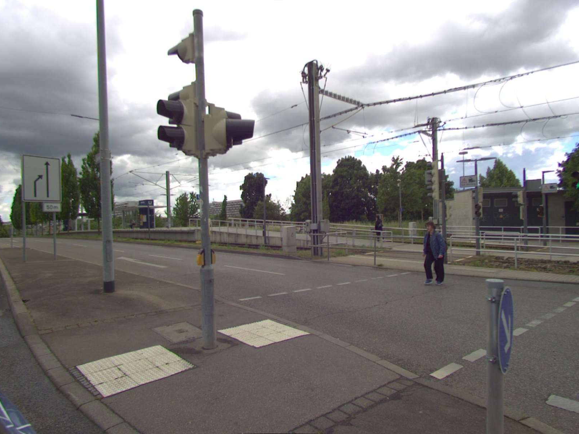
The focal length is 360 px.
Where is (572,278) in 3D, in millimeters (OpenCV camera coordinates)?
(7514, 1593, 9796)

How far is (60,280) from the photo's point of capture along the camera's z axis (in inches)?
324

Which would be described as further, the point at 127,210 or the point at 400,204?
the point at 127,210

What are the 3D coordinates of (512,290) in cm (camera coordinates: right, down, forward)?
(497, 160, 817)

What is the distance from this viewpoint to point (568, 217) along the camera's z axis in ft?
91.8

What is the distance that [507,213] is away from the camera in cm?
2815

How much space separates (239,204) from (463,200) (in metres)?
50.3

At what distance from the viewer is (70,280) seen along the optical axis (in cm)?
825

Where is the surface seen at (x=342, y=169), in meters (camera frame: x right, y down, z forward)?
(7.35, -6.39, 50.38)

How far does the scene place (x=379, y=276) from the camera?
10.2 m

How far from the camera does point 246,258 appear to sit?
1540cm

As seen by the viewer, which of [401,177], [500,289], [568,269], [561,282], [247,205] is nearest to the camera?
[500,289]

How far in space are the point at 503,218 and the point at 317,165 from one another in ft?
66.3

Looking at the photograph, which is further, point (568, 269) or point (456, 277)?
point (568, 269)

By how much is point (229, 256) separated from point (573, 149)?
82.7 ft

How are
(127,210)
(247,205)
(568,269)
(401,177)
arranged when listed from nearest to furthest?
1. (568,269)
2. (401,177)
3. (127,210)
4. (247,205)

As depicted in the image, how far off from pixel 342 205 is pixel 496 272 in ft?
128

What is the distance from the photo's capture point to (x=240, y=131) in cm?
405

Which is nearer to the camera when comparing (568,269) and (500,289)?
(500,289)

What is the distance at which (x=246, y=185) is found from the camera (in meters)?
67.1

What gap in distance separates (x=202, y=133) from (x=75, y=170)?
48.3 metres

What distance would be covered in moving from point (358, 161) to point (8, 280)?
158 feet

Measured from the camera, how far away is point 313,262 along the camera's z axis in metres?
13.7
